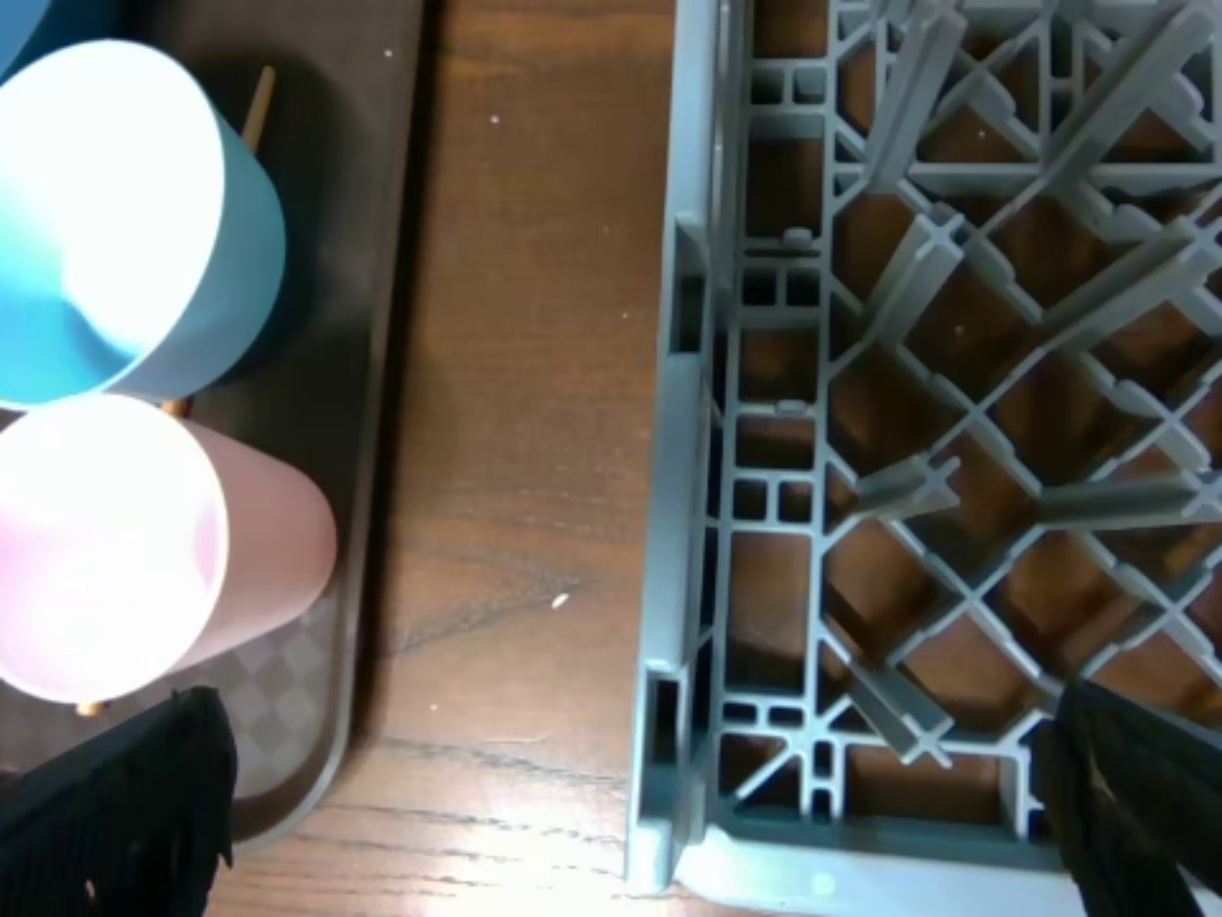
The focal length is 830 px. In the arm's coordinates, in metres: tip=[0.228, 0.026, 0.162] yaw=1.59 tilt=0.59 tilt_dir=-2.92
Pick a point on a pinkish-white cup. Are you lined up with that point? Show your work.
Pinkish-white cup: at (141, 538)
Where the gripper would land: (673, 679)
Error right in the image ~ -0.169 m
Error up in the image ~ 0.031 m
Image right, in the arm's axes = (cos(yaw), sin(yaw)) = (cos(1.59), sin(1.59)) = (-0.019, 1.000)
Image up, in the arm's axes = (-sin(yaw), cos(yaw)) = (-1.000, -0.019)
Move = error right * image right + error up * image up = -0.169 * (-0.019, 1.000) + 0.031 * (-1.000, -0.019) = (-0.028, -0.170) m
Target = tip + move = (0.228, 0.026) + (-0.028, -0.170) = (0.200, -0.144) m
Length of the move = sqrt((-0.028)**2 + (-0.170)**2) = 0.172 m
Lined up (within 0.02 m)? 0.172 >= 0.02, so no
